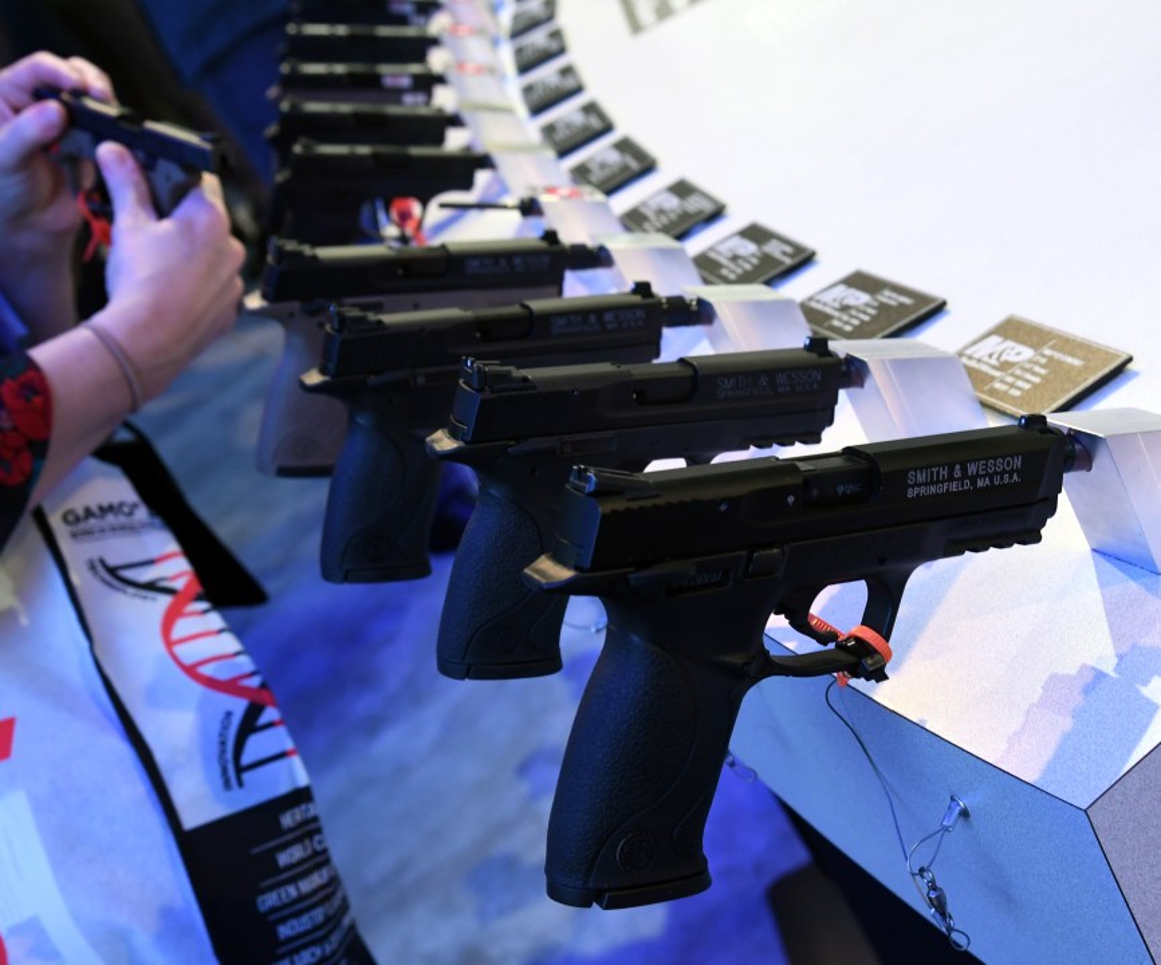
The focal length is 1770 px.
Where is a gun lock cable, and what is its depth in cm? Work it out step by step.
Pixel: (908, 853)
Opposite edges: (838, 681), (967, 949)
Apparent size = sqrt((967 - 838)^2 + (949 - 681)^2) = 297 px
Real size: about 9.8 cm
Depth = focal length * real size / apparent size = 1770 * 9.8 / 297 = 58.4 cm
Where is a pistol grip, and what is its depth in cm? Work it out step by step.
Pixel: (641, 775)
Opposite edges: (606, 906), (670, 652)
Apparent size = sqrt((670 - 606)^2 + (906 - 652)^2) = 262 px
Real size: about 7.8 cm
Depth = focal length * real size / apparent size = 1770 * 7.8 / 262 = 52.7 cm
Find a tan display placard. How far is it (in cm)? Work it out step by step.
Pixel: (1036, 366)
Opposite edges: (964, 365), (1128, 363)
Apparent size = sqrt((1128 - 964)^2 + (365 - 363)^2) = 164 px
Real size: about 6.1 cm
Depth = focal length * real size / apparent size = 1770 * 6.1 / 164 = 65.8 cm
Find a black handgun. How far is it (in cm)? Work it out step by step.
Pixel: (723, 605)
Opposite edges: (546, 862), (1041, 416)
Apparent size = sqrt((1041 - 546)^2 + (862 - 416)^2) = 666 px
Real size: about 19.9 cm
Depth = focal length * real size / apparent size = 1770 * 19.9 / 666 = 52.9 cm
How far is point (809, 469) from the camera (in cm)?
52.5
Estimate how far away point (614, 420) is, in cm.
59.8
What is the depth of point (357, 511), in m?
0.70
